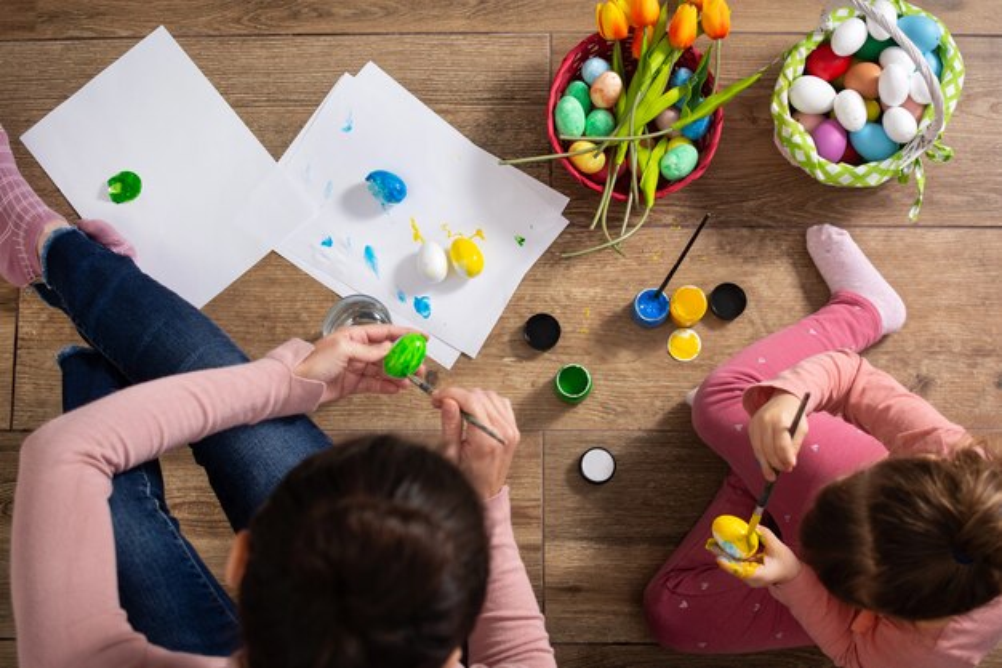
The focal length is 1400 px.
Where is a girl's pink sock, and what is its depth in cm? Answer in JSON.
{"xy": [853, 273], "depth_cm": 164.3}
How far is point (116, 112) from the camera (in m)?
1.692
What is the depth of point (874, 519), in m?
1.302
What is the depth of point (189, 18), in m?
1.713
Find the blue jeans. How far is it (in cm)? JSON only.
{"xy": [226, 457], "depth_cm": 145.3}
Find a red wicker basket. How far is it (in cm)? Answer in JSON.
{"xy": [605, 52], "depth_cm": 164.3}
